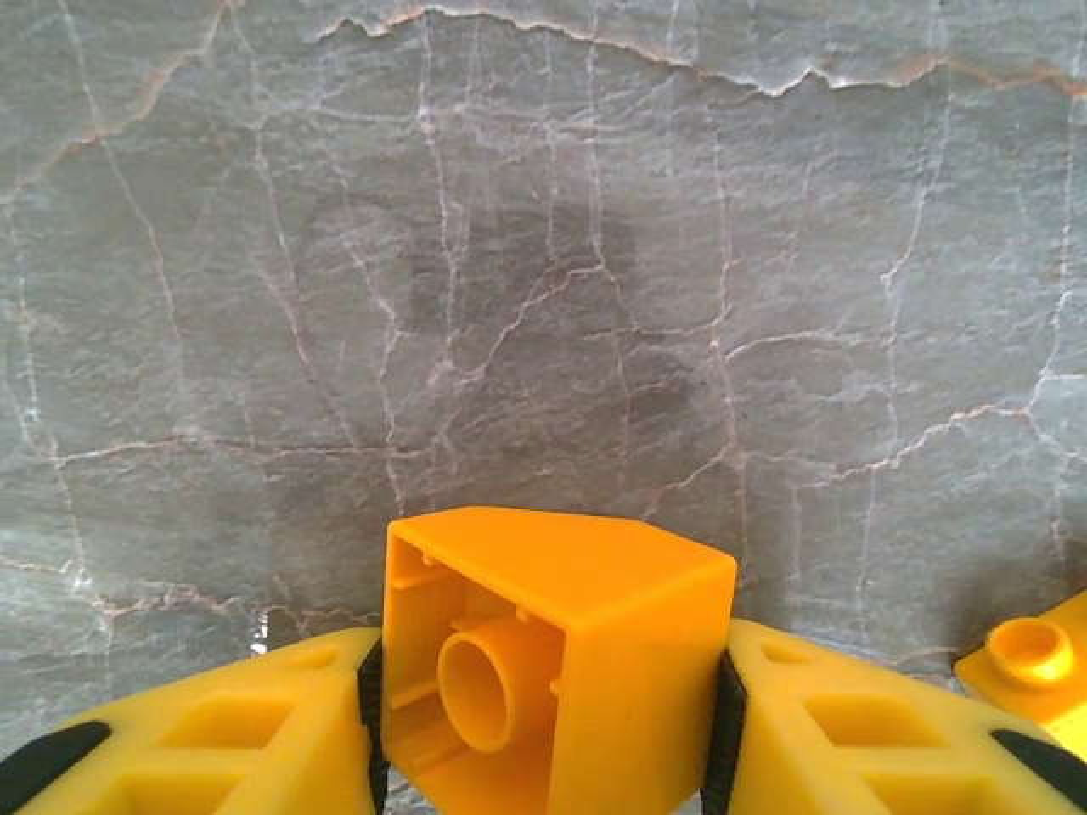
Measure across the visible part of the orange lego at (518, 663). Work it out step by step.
Actual span ≈ 3.9 cm
Edges: (385, 657), (716, 673)
Apparent span = sqrt((716 - 385)^2 + (673 - 657)^2) = 331 px
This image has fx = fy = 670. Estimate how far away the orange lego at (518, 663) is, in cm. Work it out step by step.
Distance from the camera = focal length * actual span / apparent span = 670 * 3.9 / 331 = 7.9 cm
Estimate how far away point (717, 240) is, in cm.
8.5
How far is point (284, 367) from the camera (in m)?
0.086
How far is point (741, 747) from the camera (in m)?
0.076
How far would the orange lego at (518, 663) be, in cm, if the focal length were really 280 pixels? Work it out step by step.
Distance from the camera = focal length * actual span / apparent span = 280 * 3.9 / 331 = 3.3 cm
